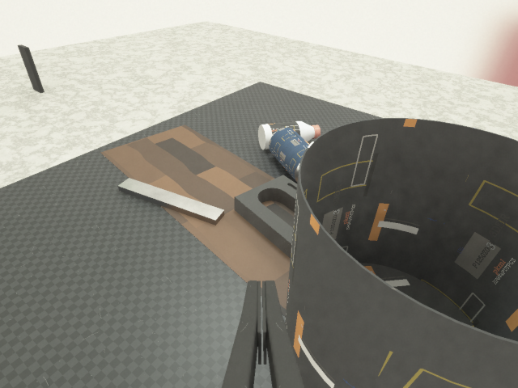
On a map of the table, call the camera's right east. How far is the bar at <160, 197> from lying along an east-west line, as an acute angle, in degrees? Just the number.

24

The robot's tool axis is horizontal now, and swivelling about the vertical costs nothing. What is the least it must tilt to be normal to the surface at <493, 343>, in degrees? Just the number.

2

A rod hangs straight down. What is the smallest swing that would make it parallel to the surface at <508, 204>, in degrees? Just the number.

3

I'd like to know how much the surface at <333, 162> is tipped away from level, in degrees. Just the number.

88

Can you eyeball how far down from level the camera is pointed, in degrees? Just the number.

37

